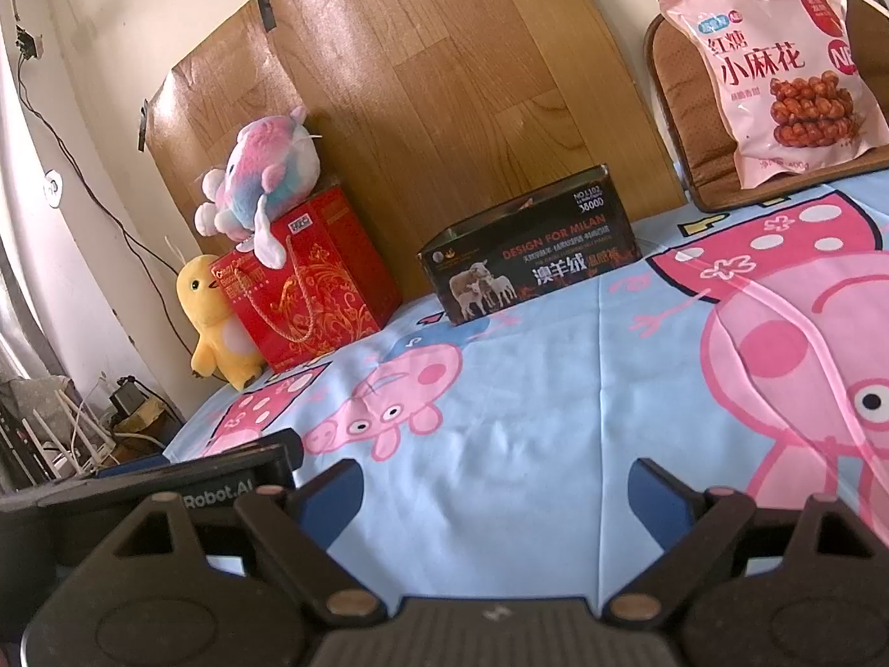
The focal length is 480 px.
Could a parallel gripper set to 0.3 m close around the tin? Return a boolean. true
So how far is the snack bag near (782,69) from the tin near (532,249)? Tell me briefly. About 0.329 m, straight-line.
